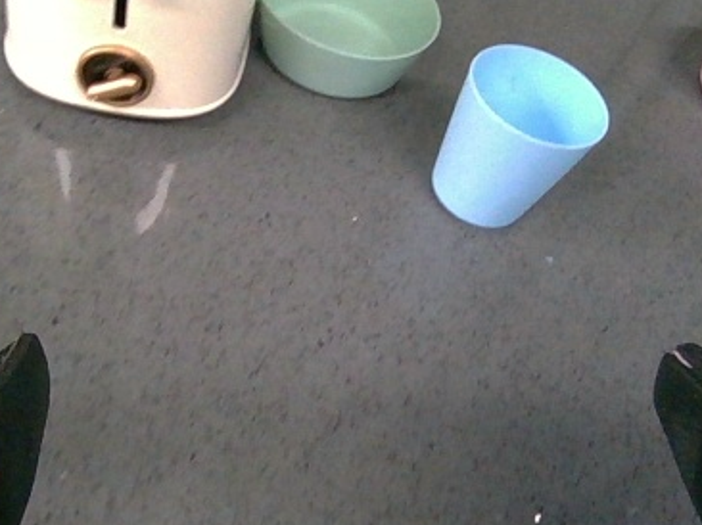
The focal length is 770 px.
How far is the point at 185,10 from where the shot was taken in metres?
0.35

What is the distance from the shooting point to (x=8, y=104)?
398mm

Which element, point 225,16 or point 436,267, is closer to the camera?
point 225,16

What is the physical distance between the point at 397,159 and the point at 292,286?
0.398ft

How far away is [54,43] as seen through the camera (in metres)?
0.36

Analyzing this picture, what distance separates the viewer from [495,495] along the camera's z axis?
0.35 m

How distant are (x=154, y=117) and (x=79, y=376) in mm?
164

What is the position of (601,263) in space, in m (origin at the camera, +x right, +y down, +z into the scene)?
(0.144, 0.000, 0.459)

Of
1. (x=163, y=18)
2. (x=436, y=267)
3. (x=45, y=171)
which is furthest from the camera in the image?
(x=436, y=267)

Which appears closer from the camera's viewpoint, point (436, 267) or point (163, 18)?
point (163, 18)

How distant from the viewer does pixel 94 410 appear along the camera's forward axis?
0.32m

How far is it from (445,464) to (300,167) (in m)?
0.18

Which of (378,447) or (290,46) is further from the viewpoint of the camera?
(290,46)

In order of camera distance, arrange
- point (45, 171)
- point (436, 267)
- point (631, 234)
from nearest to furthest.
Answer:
1. point (45, 171)
2. point (436, 267)
3. point (631, 234)

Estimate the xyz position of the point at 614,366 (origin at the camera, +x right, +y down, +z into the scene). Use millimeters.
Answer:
(136, 53, 415)

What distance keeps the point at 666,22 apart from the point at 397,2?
10.99 inches

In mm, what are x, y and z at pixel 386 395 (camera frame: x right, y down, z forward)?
(16, 61, 365)

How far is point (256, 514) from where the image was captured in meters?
0.31

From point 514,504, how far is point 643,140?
302 millimetres

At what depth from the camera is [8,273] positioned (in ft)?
1.12

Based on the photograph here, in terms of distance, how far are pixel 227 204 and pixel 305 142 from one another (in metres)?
0.07

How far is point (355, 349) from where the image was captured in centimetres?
37.4

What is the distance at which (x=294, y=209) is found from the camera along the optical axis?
415 millimetres
